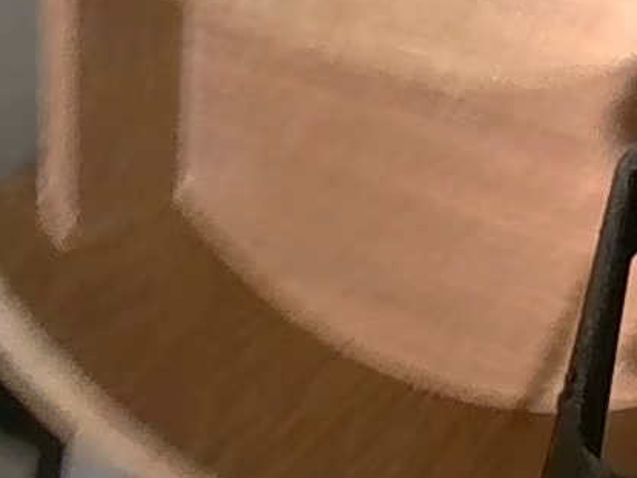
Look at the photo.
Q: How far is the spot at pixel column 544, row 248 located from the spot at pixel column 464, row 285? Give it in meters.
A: 0.041 m.
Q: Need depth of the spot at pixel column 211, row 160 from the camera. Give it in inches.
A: 18.4 in.
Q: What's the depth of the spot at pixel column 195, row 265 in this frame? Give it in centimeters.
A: 46.4 cm.
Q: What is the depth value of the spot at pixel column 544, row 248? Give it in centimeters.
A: 38.7 cm.
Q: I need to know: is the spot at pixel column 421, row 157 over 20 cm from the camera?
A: Yes.
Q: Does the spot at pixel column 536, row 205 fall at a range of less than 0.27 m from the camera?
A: No.
